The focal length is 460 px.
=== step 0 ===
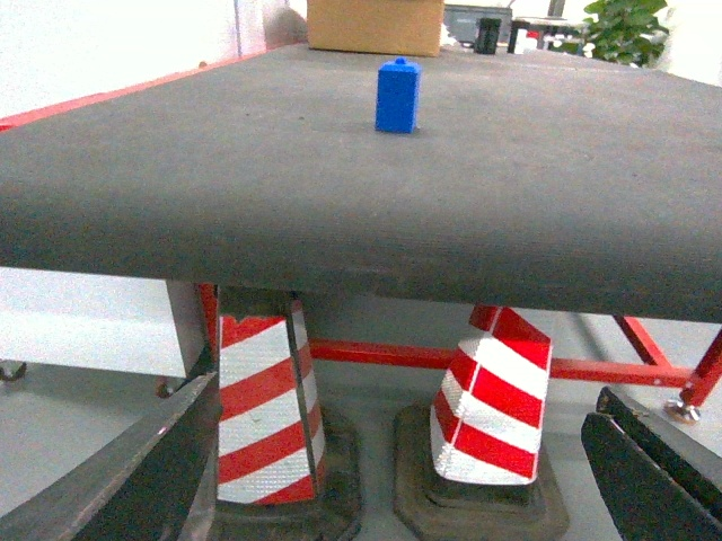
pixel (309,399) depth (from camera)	31 in.
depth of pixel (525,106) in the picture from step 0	30 in.
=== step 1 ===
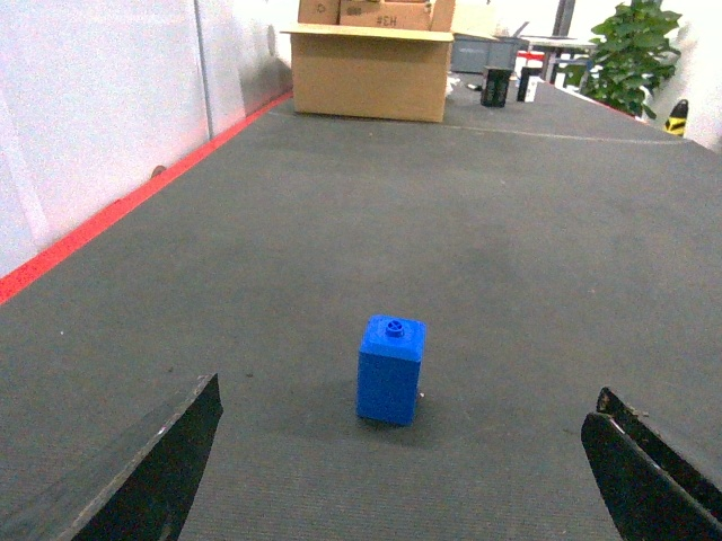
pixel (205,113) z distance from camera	43 in.
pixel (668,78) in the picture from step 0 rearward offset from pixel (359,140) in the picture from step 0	31 in.
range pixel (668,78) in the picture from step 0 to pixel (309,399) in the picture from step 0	54 in.
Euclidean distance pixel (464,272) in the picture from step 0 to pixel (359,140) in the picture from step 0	9 in.
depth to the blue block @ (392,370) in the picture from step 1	13 in.
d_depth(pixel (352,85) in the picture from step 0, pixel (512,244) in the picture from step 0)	20 in.
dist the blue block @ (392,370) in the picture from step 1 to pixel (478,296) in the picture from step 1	9 in.
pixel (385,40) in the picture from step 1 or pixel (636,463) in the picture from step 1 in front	Pixel (636,463) in the picture from step 1.
